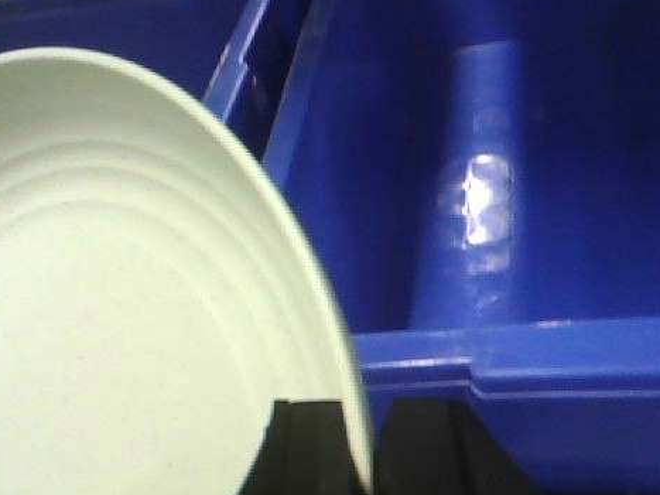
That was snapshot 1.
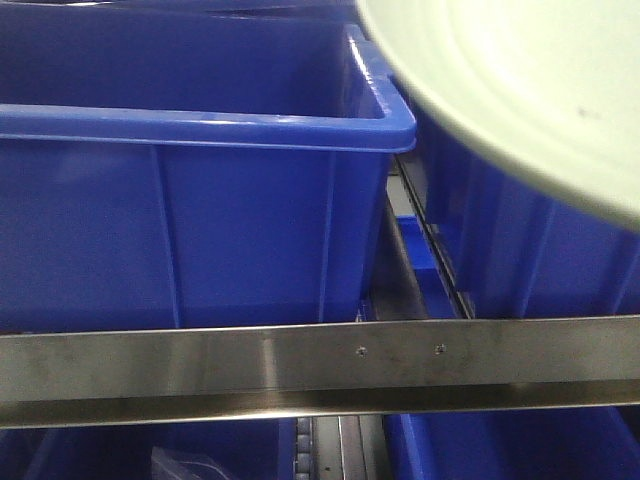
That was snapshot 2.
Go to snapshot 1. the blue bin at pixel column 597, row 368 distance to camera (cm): 23.5
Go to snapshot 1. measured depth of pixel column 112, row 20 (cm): 61.9
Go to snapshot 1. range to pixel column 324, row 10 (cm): 49.4
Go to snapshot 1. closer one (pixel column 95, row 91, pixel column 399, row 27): pixel column 95, row 91
